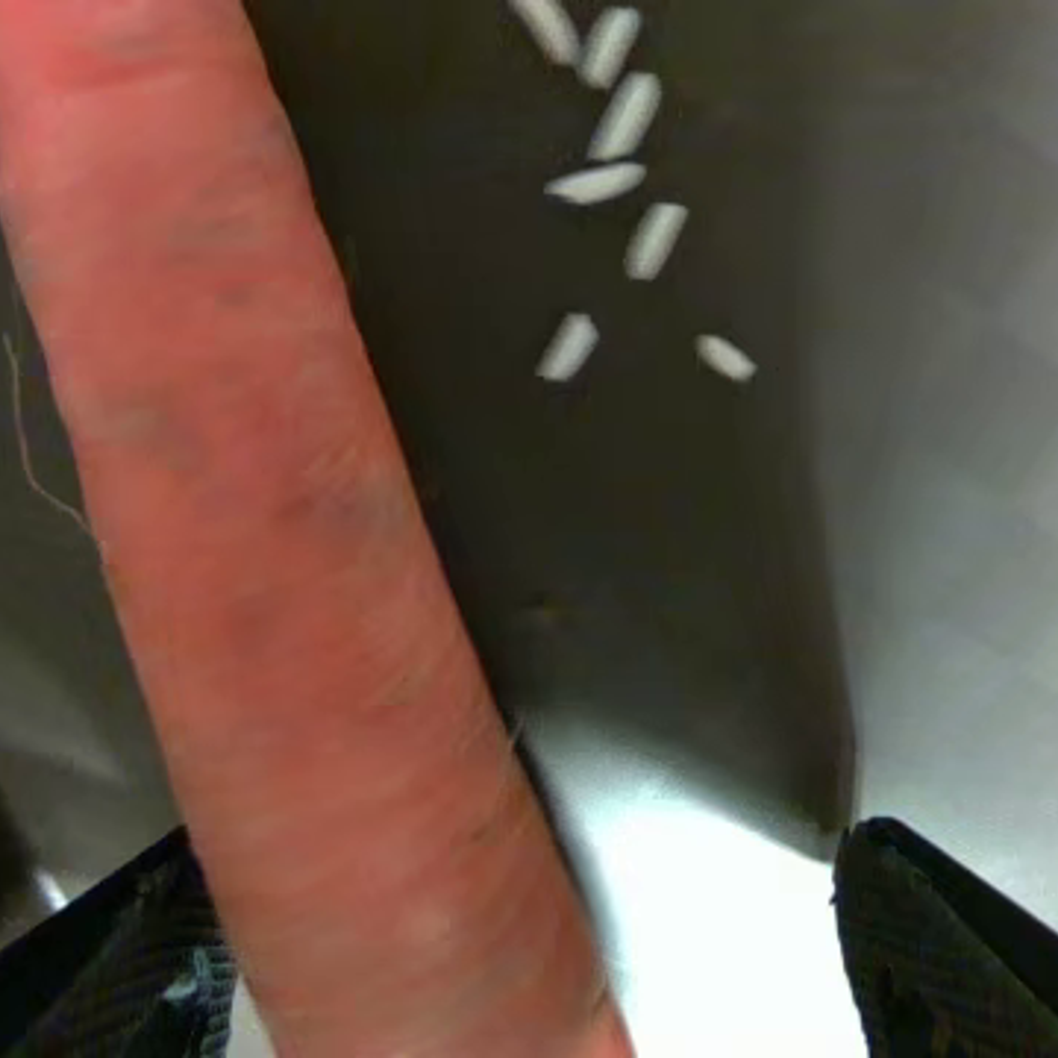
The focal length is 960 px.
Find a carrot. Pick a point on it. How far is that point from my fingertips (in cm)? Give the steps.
Where the fingertips would meet: at (541, 868), depth ~ 9.5 cm
Carrot: at (371, 836), depth ~ 7.1 cm
Ahead = object depth - fingertip depth = 7.1 - 9.5 = -2.4 cm
Right of the fingertips ~ -1.2 cm
Down from the fingertips ~ -1.1 cm
Straight-line distance = sqrt(ahead**2 + right**2 + down**2) = sqrt((-2.4)**2 + (-1.2)**2 + (-1.1)**2) = 2.9 cm
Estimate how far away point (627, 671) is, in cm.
9.0
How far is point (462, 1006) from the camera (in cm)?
7.5
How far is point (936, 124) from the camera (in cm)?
7.5
